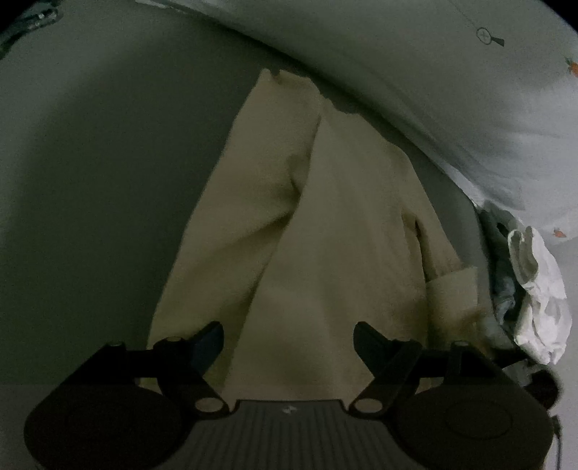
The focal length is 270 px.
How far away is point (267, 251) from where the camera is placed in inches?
8.12

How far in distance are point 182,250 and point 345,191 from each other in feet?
0.595

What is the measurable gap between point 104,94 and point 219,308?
23.6 cm

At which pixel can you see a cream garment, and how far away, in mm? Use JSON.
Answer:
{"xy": [324, 231], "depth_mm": 241}

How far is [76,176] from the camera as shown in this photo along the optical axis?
15.0 centimetres

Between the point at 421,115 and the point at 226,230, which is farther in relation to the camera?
the point at 421,115

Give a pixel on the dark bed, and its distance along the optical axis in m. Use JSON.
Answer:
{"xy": [89, 187], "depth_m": 0.154}

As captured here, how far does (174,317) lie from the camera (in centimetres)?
15.2

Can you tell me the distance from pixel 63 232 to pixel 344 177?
0.891 ft

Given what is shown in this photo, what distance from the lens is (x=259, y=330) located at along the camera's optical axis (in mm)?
173

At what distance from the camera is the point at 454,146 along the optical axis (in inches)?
15.66

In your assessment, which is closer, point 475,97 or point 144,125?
point 144,125

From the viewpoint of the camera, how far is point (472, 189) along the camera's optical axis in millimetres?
493

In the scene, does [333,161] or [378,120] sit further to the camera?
[378,120]

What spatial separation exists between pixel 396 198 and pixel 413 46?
8.92 inches

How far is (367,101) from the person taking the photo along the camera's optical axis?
1.260ft

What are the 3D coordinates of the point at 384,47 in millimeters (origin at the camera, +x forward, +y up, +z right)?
(277, 286, 127)

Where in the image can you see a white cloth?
(538, 289)

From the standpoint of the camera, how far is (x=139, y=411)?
0.048 meters

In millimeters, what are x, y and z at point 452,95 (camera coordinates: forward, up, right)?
(305, 240, 242)
